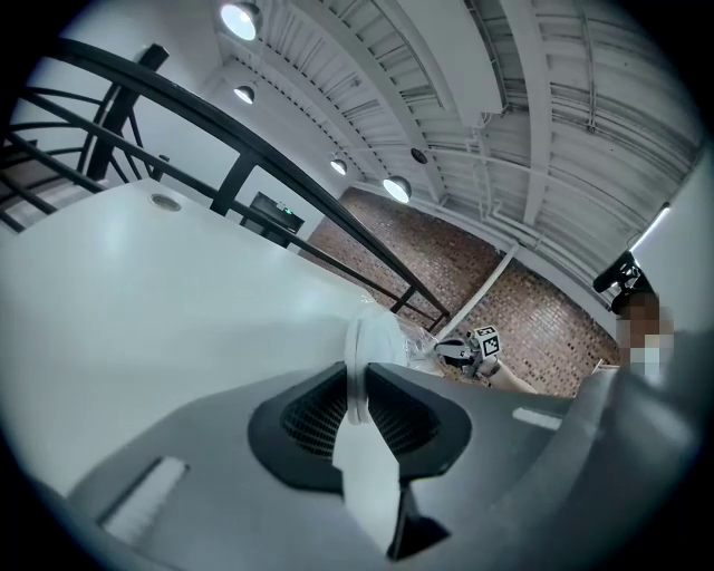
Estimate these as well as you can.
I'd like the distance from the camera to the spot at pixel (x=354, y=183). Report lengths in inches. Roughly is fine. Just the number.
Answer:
228
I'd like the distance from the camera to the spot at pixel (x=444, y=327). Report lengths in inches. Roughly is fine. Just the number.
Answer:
105
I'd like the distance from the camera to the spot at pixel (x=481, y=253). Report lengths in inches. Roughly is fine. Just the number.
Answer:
108
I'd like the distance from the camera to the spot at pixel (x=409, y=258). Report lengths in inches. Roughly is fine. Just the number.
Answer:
144
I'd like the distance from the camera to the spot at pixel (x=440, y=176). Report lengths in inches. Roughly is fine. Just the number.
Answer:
119
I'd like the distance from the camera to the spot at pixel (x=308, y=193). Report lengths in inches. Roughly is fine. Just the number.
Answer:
24
